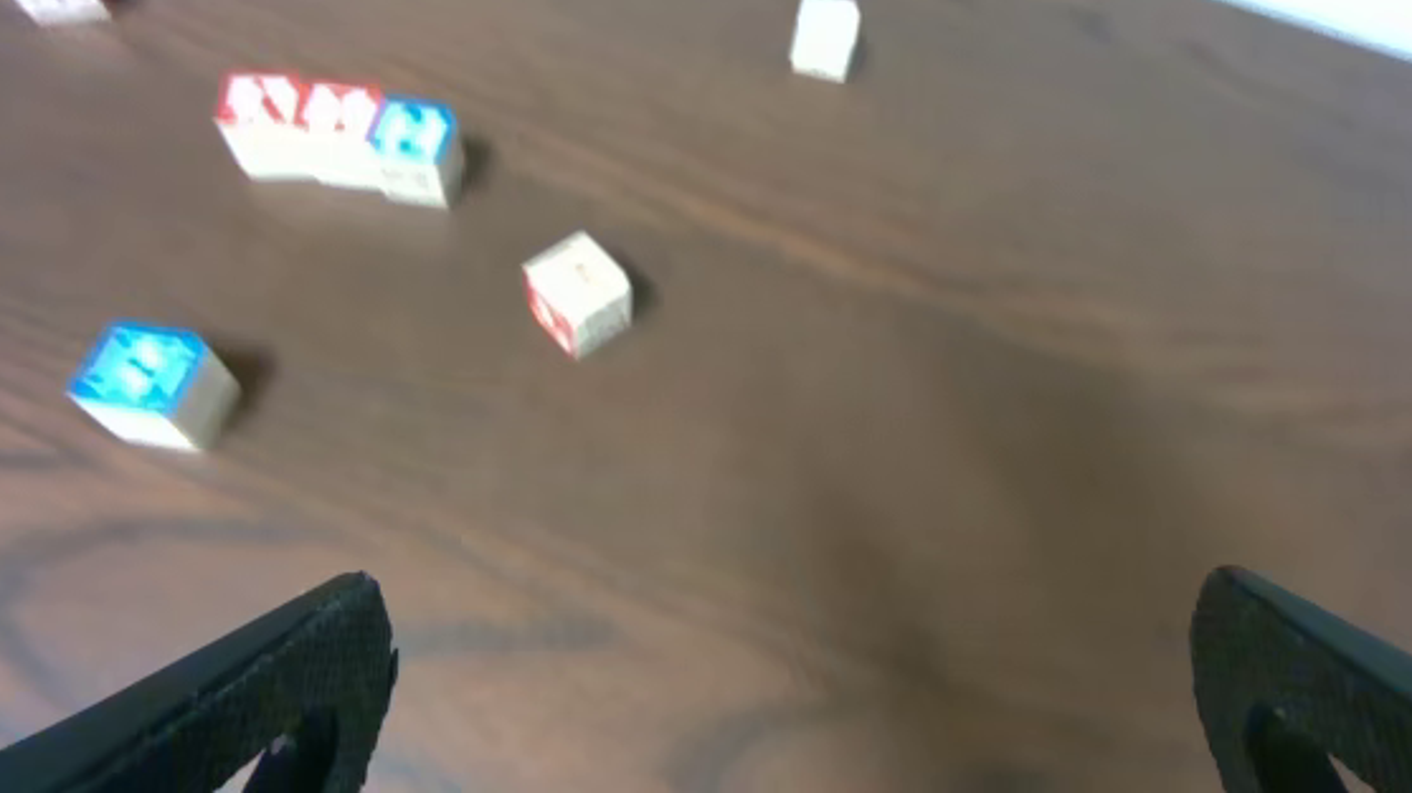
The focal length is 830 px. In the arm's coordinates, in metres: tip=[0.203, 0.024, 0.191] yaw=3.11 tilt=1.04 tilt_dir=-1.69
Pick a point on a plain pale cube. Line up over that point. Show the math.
Plain pale cube: pixel (827, 11)
Where the gripper would land: below the image
Offset right in the image ≈ 0.050 m
Offset up in the image ≈ 0.371 m
Image right, in the arm's axes = (cos(yaw), sin(yaw)) = (cos(3.11), sin(3.11)) = (-1.000, 0.032)
Image up, in the arm's axes = (-sin(yaw), cos(yaw)) = (-0.032, -1.000)
Move = offset right × image right + offset up × image up = 0.050 × (-1.000, 0.032) + 0.371 × (-0.032, -1.000) = (-0.062, -0.369) m
Goal = tip + move = (0.203, 0.024) + (-0.062, -0.369) = (0.141, -0.345) m
Length of the move = √((-0.062)² + (-0.369)²) = 0.374 m
Already lined up (within 0.02 m)? 0.374 ≥ 0.02, so no
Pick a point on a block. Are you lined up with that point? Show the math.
Block: pixel (158, 388)
Where the gripper would land: below the image
Offset right in the image ≈ -0.187 m
Offset up in the image ≈ 0.113 m
Image right, in the arm's axes = (cos(yaw), sin(yaw)) = (cos(3.11), sin(3.11)) = (-1.000, 0.032)
Image up, in the arm's axes = (-sin(yaw), cos(yaw)) = (-0.032, -1.000)
Move = offset right × image right + offset up × image up = -0.187 × (-1.000, 0.032) + 0.113 × (-0.032, -1.000) = (0.183, -0.119) m
Goal = tip + move = (0.203, 0.024) + (0.183, -0.119) = (0.386, -0.095) m
Length of the move = √(0.183² + (-0.119)²) = 0.218 m
Lined up (within 0.02 m)? 0.218 ≥ 0.02, so no
